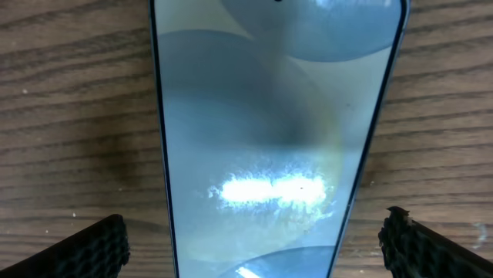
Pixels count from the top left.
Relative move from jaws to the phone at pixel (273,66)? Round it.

1 centimetre right, then 6 centimetres up, then 1 centimetre forward

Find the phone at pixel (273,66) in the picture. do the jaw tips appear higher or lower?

lower

